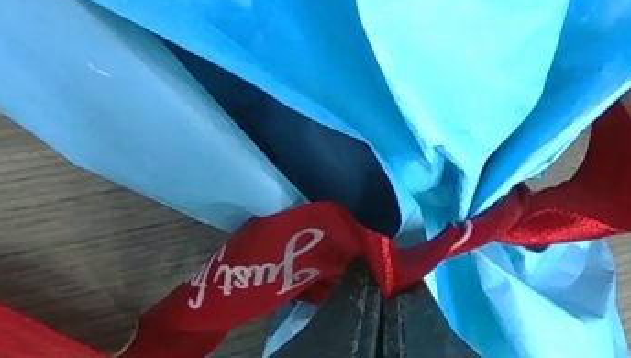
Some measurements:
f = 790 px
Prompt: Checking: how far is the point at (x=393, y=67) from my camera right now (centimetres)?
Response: 12.0

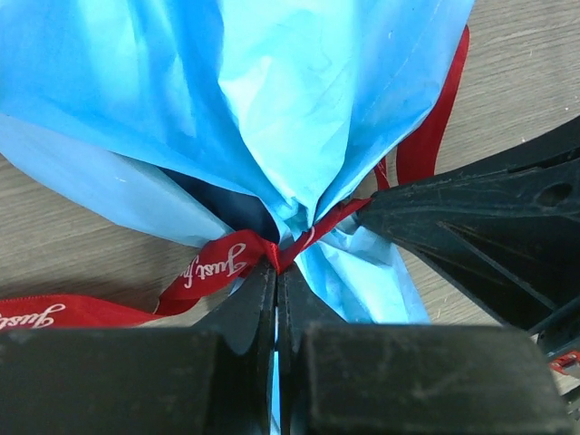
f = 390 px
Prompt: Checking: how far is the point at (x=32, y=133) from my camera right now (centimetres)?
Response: 12.9

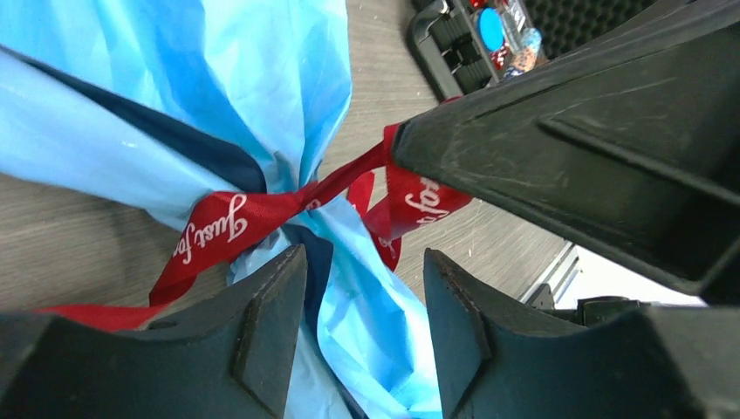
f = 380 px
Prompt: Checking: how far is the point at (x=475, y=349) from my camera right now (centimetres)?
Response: 7.4

